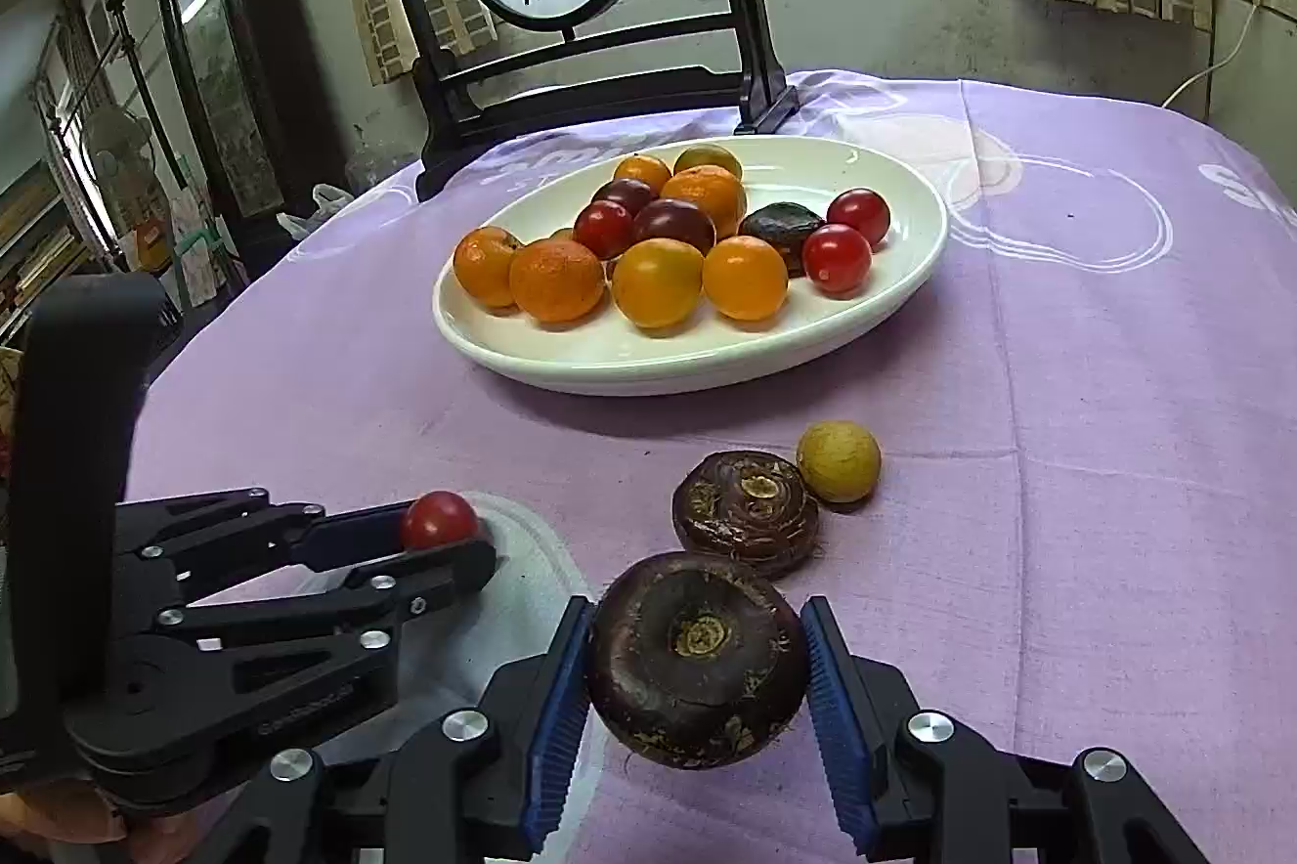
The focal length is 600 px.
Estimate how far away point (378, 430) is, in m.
0.26
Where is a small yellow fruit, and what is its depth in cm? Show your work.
Pixel: (840, 462)
Edge pixels: (838, 420), (838, 507)
Size in pixels = 507 - 420 = 87 px
Physical size ≈ 2.6 cm
Depth = focal length × physical size / size in pixels = 600 × 2.6 / 87 = 17.9 cm
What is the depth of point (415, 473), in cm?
23.5
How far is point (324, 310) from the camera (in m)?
0.38
